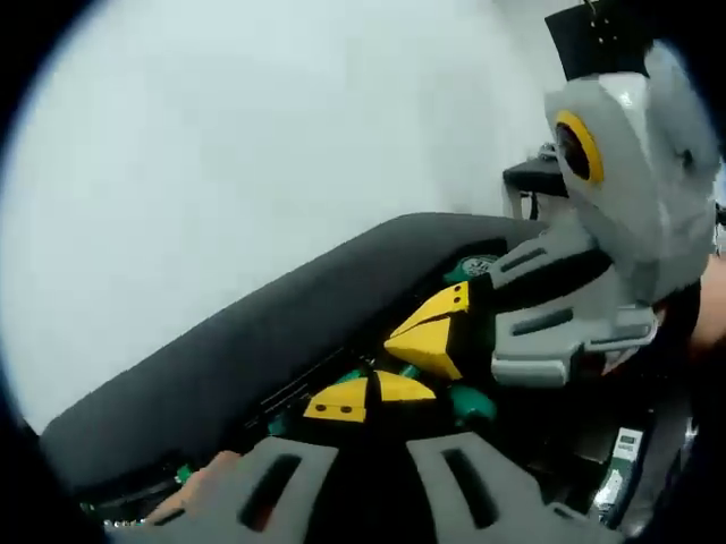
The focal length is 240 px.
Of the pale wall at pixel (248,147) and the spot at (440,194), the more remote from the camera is the spot at (440,194).
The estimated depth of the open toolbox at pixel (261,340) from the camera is 0.167 meters.
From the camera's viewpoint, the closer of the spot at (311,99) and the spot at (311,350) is the spot at (311,350).
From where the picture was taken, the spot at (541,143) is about 1.239 meters away.
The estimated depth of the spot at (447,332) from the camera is 0.105 meters.
